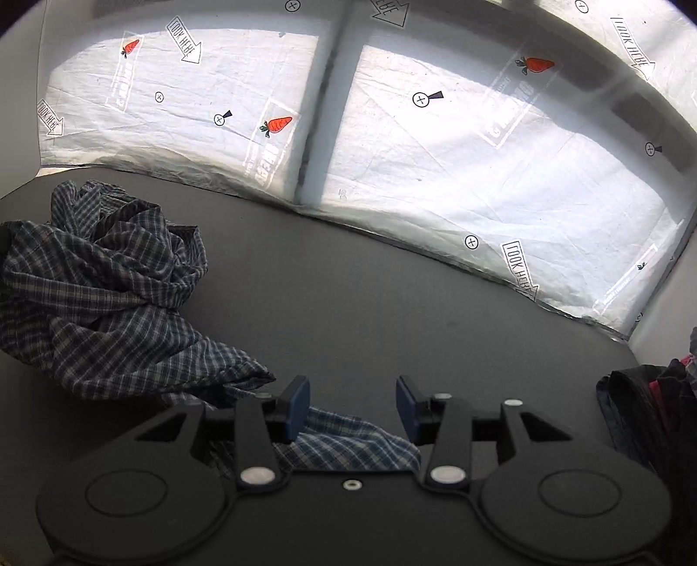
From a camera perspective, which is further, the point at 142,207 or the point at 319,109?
the point at 319,109

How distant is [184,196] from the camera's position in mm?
575

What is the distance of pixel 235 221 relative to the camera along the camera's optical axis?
0.542 m

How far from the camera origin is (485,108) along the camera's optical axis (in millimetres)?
450

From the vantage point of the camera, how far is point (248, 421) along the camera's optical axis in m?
0.078

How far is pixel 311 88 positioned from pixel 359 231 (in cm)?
29.6

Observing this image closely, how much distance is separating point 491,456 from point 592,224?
0.518 m

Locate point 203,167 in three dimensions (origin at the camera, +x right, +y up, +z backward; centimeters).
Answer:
(-34.4, 30.4, -62.6)

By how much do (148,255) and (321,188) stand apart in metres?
0.445

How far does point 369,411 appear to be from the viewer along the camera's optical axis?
1.066 feet

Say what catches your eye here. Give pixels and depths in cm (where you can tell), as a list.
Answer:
- window [501,144]
- dark grey table [392,314]: 46.1 cm

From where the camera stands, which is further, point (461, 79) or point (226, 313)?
point (461, 79)

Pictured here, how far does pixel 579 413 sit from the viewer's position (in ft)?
1.295

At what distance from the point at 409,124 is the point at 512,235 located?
0.299 metres

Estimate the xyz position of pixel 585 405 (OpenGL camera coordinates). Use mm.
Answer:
(370, -165, -414)

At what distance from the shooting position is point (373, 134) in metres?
0.522

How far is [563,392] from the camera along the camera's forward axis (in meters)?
0.425
